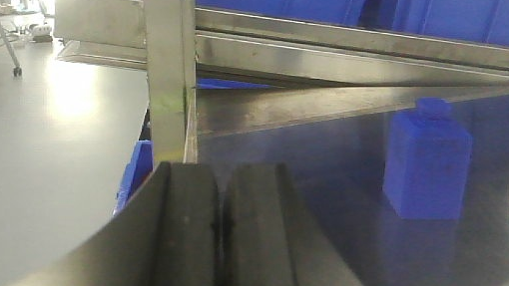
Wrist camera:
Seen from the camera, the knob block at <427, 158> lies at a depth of 36cm.
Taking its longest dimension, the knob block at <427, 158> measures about 9cm.
